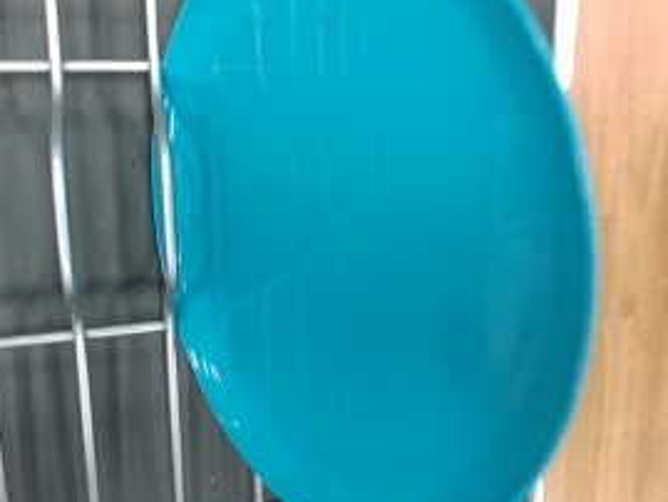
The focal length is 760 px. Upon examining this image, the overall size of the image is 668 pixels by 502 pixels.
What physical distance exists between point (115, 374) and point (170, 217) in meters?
0.086

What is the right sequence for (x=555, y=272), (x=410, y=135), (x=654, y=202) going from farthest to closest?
1. (x=654, y=202)
2. (x=410, y=135)
3. (x=555, y=272)

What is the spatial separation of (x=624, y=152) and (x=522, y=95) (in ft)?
0.743

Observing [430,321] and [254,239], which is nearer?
[430,321]

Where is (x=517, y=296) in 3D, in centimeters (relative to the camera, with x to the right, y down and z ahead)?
(4.2, 1.1, 17.5)

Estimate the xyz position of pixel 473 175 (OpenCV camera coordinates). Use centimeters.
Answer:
(3.3, -1.8, 17.8)

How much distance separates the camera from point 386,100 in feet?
0.635

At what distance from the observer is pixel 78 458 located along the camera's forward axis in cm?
29.5

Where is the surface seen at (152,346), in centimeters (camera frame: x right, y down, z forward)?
(-6.9, 3.6, 29.4)

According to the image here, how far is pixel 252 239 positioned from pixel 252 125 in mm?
37

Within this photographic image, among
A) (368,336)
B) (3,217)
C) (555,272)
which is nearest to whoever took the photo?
(555,272)

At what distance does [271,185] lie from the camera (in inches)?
9.22

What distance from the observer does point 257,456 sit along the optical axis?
0.841 feet

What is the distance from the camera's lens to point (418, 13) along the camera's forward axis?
0.179 m

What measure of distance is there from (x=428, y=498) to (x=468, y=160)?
93 millimetres

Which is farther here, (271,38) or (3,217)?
(3,217)

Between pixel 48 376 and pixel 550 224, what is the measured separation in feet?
0.662

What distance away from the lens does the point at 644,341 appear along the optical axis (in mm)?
395

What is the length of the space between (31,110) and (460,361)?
17.1cm

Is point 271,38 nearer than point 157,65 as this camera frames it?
Yes

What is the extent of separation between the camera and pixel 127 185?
279mm

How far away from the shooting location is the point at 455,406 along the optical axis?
196 mm

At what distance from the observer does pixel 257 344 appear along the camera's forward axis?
256 mm
